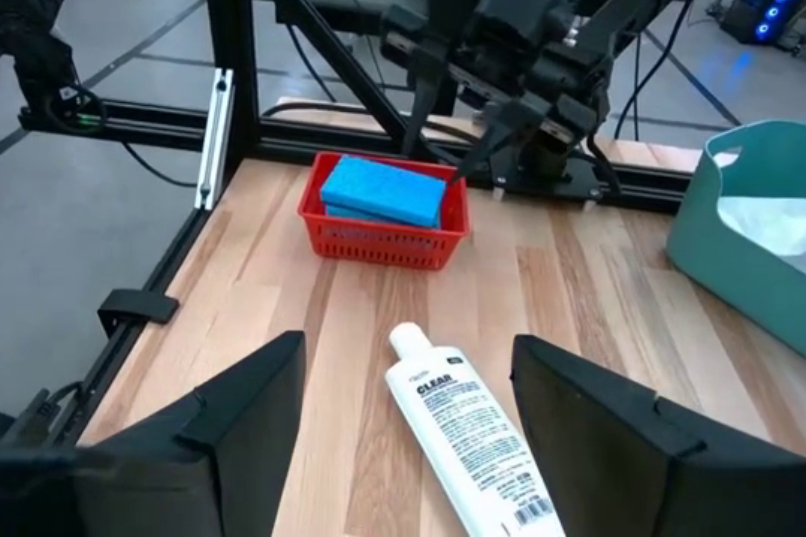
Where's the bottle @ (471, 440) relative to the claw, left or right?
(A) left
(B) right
B
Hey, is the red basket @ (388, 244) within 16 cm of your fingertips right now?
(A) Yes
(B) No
B
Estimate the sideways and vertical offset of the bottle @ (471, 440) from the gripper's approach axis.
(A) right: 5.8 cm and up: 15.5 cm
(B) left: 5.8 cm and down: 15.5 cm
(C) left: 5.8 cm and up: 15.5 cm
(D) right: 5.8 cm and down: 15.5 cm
D
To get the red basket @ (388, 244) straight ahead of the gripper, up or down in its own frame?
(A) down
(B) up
A
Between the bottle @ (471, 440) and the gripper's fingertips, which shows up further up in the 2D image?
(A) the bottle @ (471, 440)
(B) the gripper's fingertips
B
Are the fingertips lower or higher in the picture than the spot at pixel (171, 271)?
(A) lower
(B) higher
A
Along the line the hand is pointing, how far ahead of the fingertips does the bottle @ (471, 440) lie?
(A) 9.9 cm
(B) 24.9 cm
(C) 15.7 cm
C
